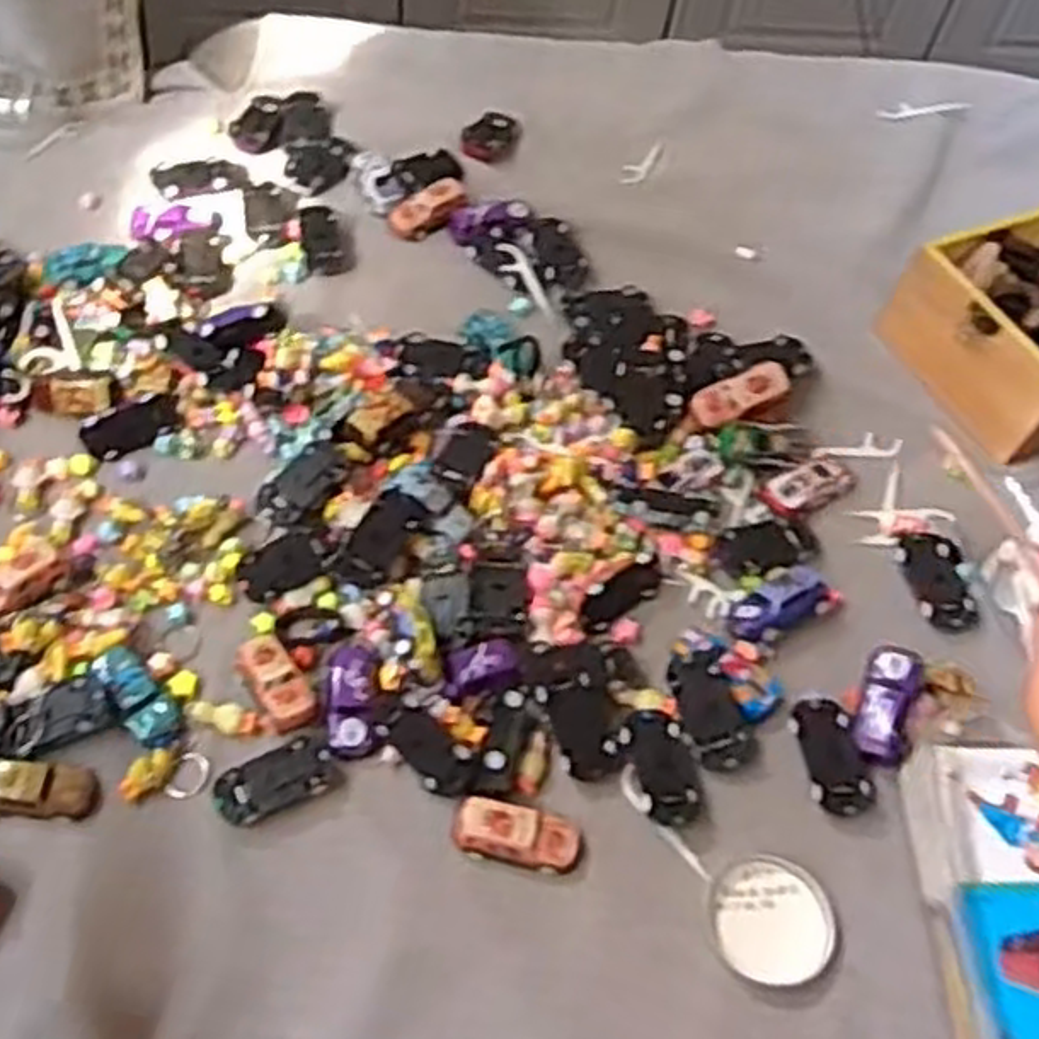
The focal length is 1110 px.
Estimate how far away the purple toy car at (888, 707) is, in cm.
61.1
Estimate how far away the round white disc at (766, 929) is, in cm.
56.7
